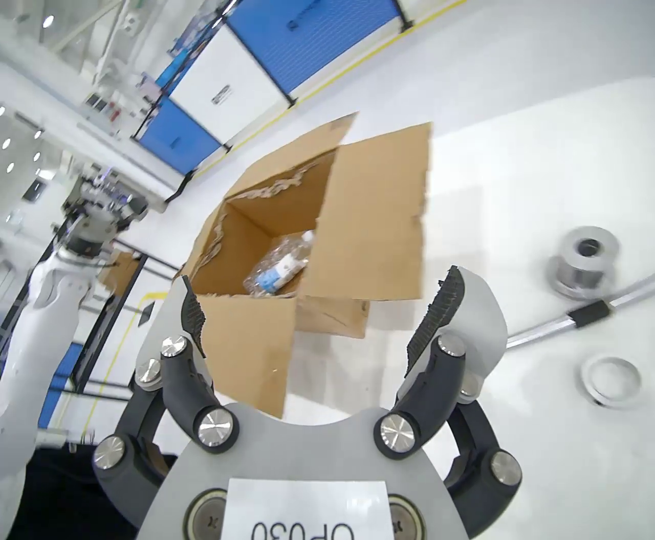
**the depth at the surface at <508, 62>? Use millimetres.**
Approximately 1201 millimetres.

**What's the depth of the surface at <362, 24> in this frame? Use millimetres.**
Approximately 2158 millimetres.

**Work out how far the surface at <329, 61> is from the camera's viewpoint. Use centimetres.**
Approximately 251.6 centimetres.

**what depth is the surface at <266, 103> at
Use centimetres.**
Approximately 310.2 centimetres.

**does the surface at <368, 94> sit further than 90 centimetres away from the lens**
Yes.

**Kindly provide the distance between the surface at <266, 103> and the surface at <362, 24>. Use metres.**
Approximately 1.442 metres.

